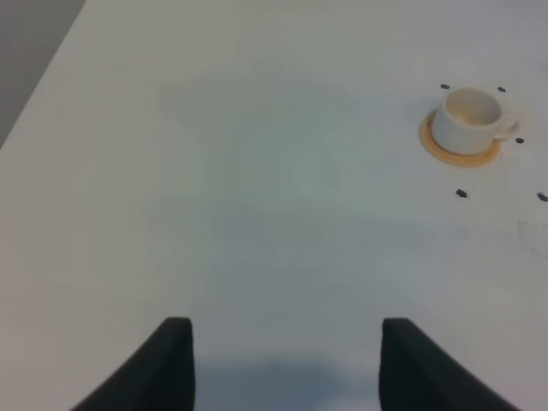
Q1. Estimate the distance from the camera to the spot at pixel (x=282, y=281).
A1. around 36.8 cm

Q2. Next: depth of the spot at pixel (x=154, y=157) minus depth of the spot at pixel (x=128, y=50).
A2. around -9.5 cm

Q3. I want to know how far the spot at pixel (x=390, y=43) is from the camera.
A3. around 55.1 cm

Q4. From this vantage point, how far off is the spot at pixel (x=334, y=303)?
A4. around 35.7 cm

